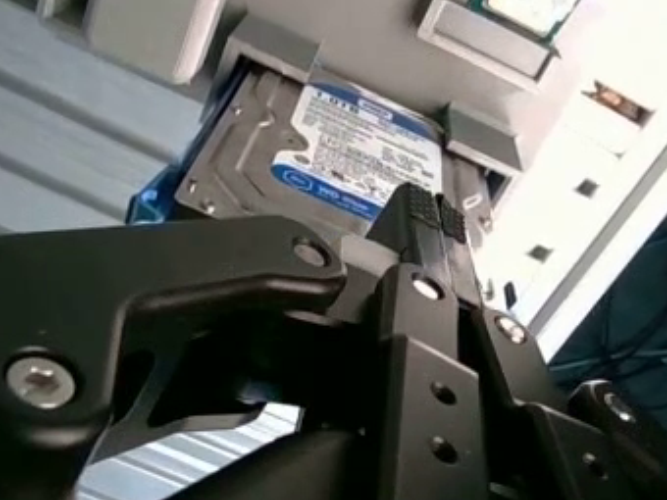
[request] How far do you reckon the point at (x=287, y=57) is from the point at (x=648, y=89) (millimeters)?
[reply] approx. 158 mm
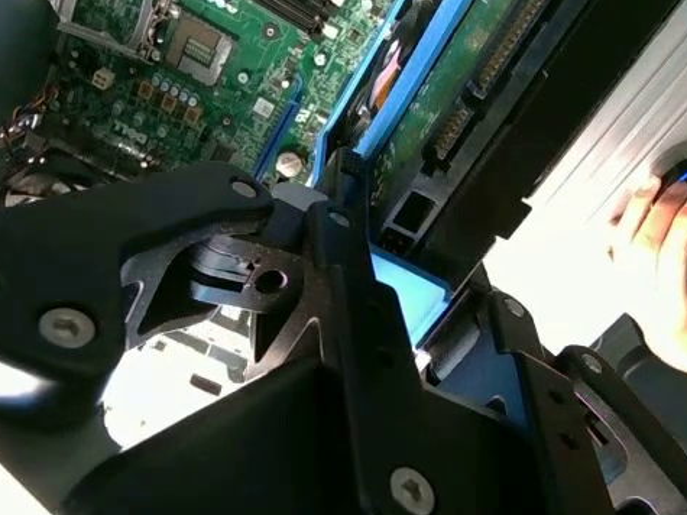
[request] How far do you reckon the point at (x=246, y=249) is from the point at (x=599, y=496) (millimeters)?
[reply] approx. 70 mm
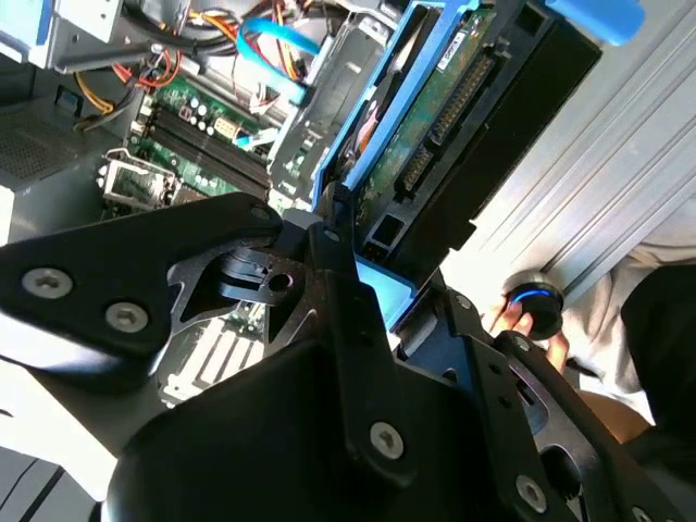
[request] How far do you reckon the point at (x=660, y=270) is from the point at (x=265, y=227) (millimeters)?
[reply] approx. 777 mm
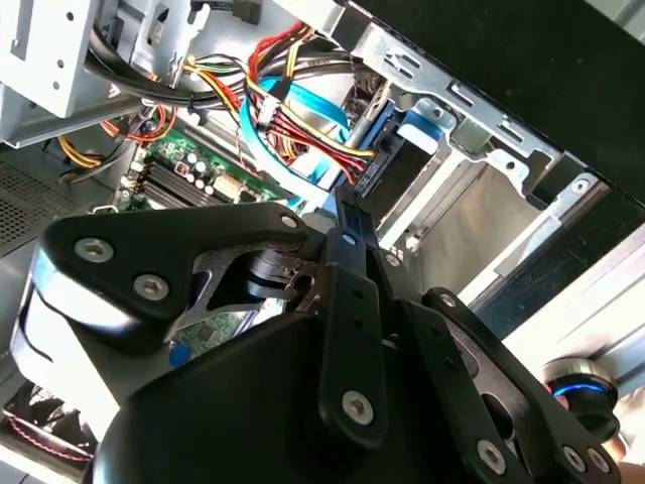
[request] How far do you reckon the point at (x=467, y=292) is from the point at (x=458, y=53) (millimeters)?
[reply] approx. 97 mm
